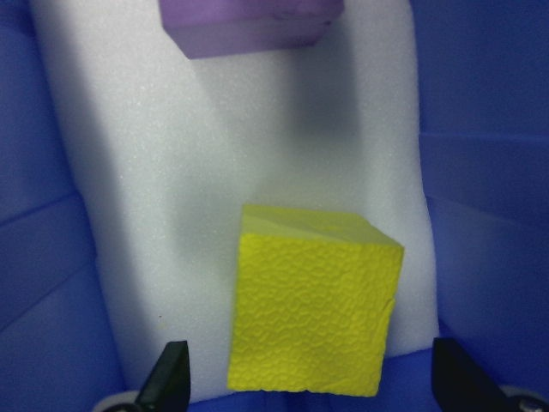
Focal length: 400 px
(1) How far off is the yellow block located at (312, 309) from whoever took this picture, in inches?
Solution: 6 in.
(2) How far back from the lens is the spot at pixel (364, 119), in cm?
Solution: 20 cm.
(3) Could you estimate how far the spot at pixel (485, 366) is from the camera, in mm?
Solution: 179 mm.
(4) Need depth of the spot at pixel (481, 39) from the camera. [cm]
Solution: 14 cm.
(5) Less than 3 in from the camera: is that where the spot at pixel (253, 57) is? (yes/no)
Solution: No.
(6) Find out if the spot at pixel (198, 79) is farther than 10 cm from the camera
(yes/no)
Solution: Yes.
